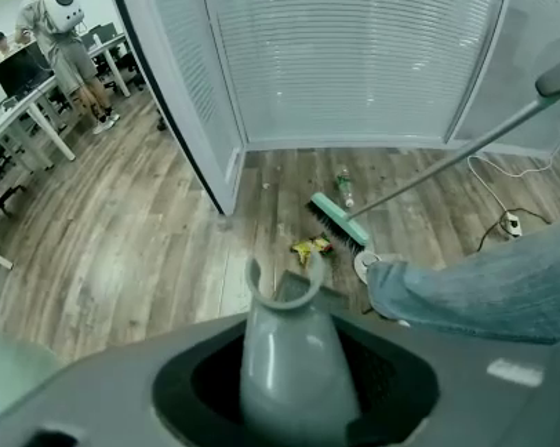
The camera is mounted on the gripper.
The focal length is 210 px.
estimated depth of the point at (170,318): 72.5 centimeters
the point at (440,159) camera range: 101.2 centimeters
sensor-to-point at (253,160) distance: 113.8 centimeters
Distance (the point at (170,318), the point at (440,159)): 157.9 centimeters
the point at (331,192) depth estimate: 95.9 centimeters
